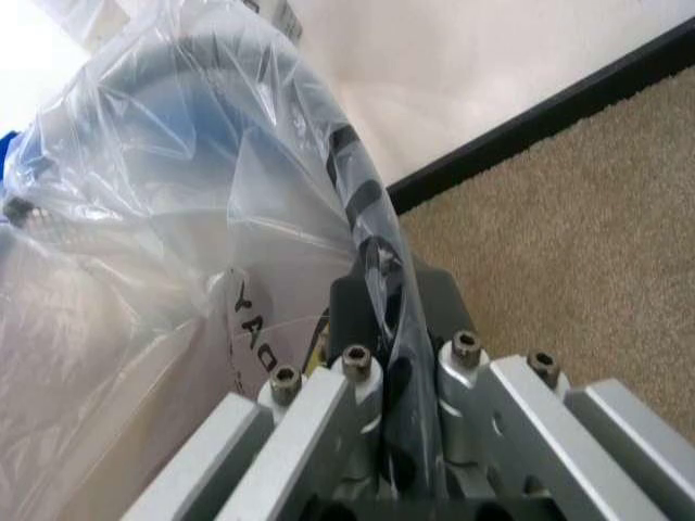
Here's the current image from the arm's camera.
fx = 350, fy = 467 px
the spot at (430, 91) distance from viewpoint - 42.0 cm.
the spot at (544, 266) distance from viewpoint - 42.5 cm.
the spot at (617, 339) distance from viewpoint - 36.7 cm.
